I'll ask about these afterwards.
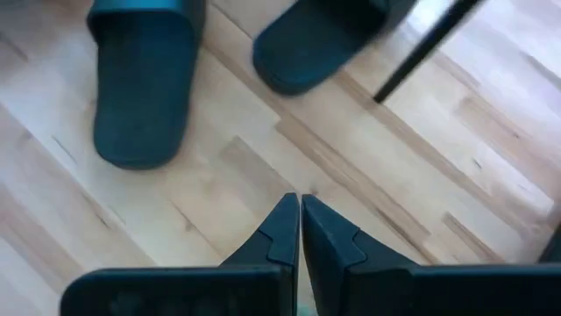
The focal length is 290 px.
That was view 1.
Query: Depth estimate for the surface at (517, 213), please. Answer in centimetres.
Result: approx. 28.6 centimetres
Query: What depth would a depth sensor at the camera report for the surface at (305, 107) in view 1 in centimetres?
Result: approx. 29.5 centimetres
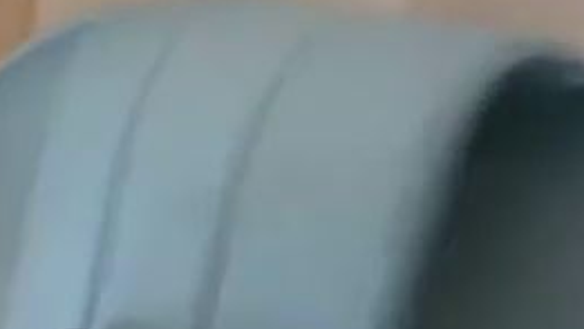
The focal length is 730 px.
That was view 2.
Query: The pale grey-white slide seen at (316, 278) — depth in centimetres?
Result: approx. 8.9 centimetres
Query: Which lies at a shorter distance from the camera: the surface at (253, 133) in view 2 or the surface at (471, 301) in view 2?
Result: the surface at (253, 133) in view 2
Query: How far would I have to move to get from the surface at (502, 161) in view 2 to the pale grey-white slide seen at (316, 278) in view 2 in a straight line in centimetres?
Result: approx. 5.5 centimetres
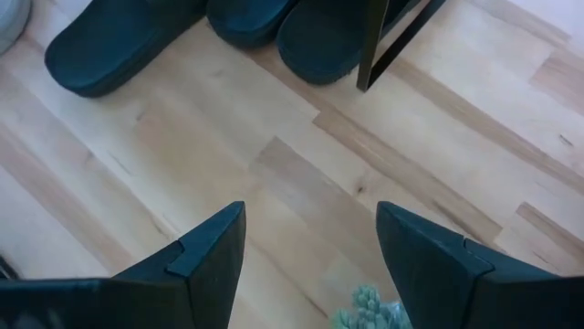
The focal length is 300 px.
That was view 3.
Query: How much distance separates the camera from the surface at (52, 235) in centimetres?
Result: approx. 30.0 centimetres
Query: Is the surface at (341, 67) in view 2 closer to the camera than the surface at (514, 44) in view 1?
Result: yes
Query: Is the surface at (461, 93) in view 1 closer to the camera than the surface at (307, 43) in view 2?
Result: no
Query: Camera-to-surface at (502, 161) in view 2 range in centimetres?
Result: approx. 13.1 centimetres
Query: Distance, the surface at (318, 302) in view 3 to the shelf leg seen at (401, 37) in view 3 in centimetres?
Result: approx. 25.4 centimetres
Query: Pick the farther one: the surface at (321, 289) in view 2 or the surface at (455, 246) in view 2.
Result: the surface at (455, 246) in view 2
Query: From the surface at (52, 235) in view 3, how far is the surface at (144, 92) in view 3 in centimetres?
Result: approx. 17.4 centimetres
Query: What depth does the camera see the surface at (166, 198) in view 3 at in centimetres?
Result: approx. 29.0 centimetres
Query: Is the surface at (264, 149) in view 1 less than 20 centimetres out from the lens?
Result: no
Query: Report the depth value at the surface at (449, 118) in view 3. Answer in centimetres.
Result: approx. 26.4 centimetres
